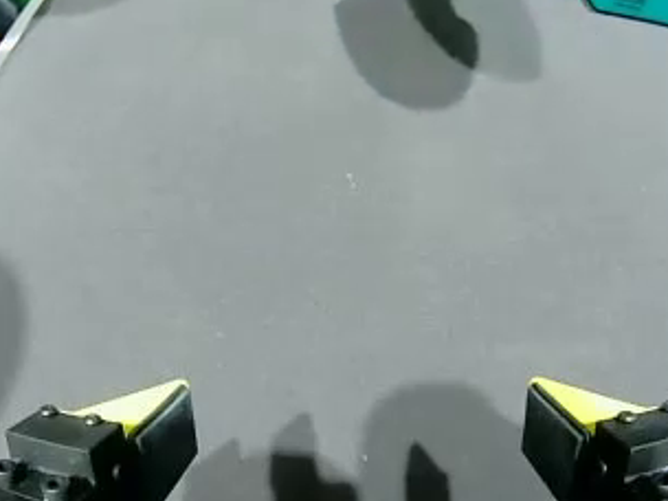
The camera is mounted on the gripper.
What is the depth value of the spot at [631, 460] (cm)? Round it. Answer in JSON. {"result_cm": 6}
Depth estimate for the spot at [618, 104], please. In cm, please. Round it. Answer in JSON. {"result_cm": 32}
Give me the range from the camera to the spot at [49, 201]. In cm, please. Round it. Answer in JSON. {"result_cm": 29}
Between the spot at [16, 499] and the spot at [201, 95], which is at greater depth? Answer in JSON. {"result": "spot at [201, 95]"}
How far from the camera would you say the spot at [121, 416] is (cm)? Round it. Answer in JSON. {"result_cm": 9}
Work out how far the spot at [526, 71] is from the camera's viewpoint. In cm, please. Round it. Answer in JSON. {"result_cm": 33}
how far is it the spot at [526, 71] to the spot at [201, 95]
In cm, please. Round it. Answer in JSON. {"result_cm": 26}
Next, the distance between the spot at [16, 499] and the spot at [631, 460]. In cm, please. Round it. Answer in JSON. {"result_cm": 10}
